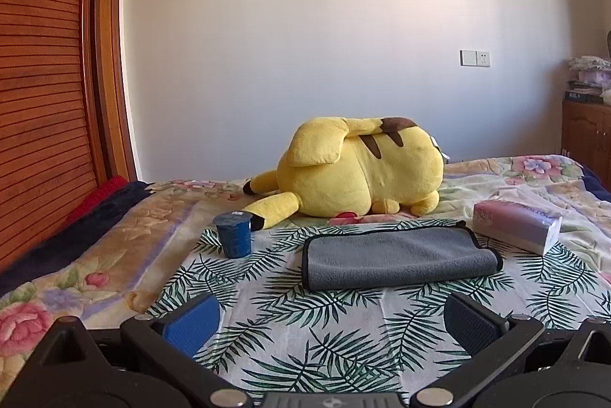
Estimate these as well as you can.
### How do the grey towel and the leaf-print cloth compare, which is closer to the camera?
It looks like the leaf-print cloth is nearer.

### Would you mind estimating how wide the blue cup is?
roughly 0.056 m

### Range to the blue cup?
About 0.546 m.

